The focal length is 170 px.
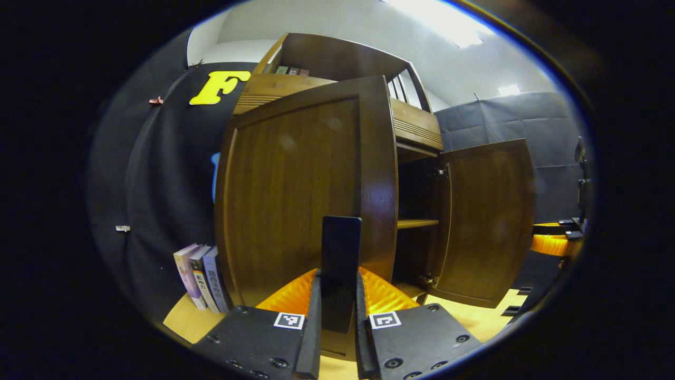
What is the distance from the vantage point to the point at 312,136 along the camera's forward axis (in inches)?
7.21

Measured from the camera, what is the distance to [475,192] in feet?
1.089

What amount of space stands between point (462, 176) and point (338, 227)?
1.435 feet

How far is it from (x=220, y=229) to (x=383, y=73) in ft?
3.163

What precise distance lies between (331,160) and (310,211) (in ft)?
0.210

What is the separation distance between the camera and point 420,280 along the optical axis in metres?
0.440

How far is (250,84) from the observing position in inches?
10.59

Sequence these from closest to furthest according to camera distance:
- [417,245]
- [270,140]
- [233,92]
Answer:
[270,140] → [417,245] → [233,92]

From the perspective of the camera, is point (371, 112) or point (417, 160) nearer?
point (371, 112)

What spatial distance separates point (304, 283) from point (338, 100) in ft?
0.709

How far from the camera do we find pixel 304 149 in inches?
7.30

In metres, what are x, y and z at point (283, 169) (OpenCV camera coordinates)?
(-0.064, -0.032, 0.193)

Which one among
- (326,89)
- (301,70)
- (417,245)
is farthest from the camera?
(301,70)

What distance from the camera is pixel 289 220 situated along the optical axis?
0.600 feet

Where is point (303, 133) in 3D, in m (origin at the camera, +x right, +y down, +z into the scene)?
(-0.040, -0.080, 0.188)

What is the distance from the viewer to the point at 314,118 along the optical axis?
185 millimetres

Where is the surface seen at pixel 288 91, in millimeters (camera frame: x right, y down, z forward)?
(-105, -253, 300)

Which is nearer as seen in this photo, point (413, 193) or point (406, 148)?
point (406, 148)

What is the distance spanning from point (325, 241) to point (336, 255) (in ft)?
0.048

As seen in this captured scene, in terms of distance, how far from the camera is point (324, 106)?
0.596ft

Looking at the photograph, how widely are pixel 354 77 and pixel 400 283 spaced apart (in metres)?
1.062

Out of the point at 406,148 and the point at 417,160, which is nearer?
the point at 406,148

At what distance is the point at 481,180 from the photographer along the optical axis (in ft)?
1.045
